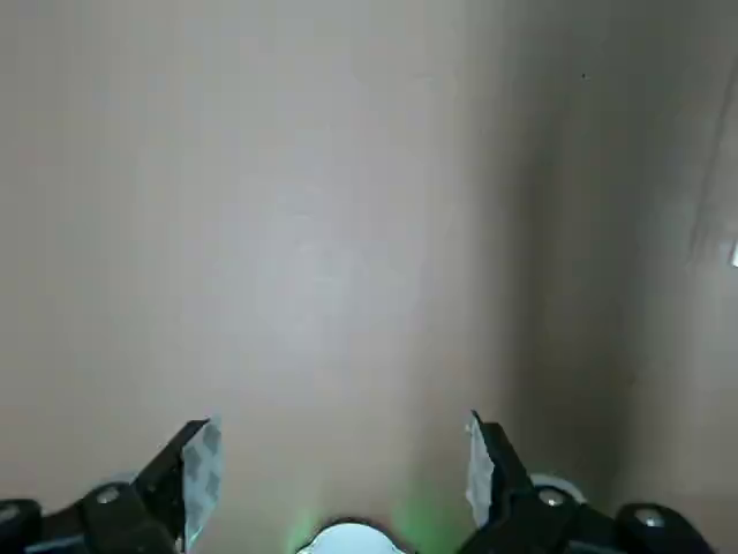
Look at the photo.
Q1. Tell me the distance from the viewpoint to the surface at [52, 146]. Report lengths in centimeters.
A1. 58.2 cm.

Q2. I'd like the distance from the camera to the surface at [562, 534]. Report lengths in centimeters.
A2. 8.4 cm.

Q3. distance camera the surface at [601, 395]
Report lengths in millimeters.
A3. 613 mm.

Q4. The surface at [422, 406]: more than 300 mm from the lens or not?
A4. Yes.

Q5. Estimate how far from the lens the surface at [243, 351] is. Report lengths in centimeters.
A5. 63.8 cm.

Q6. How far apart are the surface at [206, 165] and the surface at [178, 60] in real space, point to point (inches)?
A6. 5.0 in.

